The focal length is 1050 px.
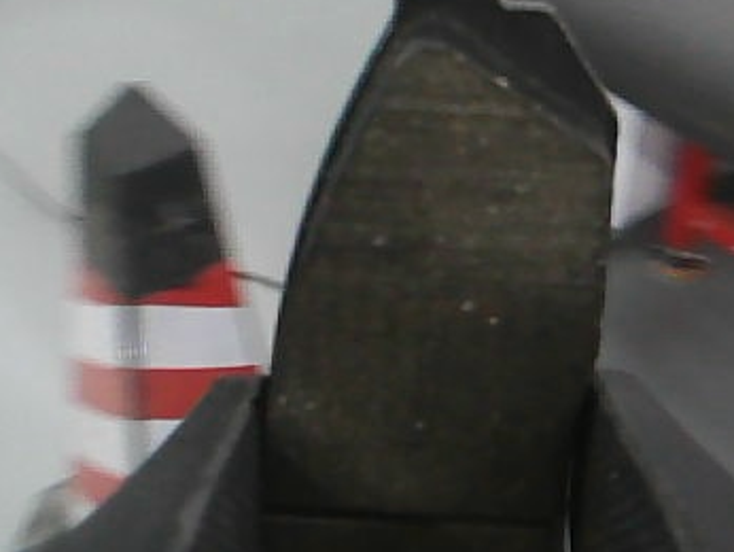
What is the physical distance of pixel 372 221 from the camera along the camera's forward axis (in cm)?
11.3

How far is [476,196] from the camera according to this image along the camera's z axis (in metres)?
0.113

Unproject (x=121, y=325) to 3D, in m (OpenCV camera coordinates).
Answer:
(-0.240, 0.048, 1.057)

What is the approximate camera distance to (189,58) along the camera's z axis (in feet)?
8.257

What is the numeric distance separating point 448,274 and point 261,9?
2.695m

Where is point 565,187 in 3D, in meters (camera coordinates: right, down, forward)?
(0.022, -0.010, 0.113)

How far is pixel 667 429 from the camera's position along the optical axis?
102 millimetres

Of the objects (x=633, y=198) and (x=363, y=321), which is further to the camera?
(x=633, y=198)

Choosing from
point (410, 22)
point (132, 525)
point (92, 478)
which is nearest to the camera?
point (132, 525)

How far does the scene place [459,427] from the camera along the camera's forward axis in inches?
4.54

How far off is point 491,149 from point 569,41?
15 mm

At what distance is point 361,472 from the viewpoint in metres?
0.117

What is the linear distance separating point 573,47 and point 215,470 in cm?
5.8

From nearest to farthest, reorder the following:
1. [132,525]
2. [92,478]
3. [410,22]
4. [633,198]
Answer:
[132,525] → [410,22] → [92,478] → [633,198]

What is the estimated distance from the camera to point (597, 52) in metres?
0.841

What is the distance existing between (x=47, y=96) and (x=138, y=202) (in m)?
1.566

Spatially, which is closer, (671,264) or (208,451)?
(208,451)

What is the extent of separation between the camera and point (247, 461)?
0.105 meters

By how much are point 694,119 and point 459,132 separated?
2.381 feet

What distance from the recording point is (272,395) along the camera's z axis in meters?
0.115

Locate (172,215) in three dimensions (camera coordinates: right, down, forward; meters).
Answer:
(-0.176, -0.056, 0.965)

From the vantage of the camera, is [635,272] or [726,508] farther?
[635,272]
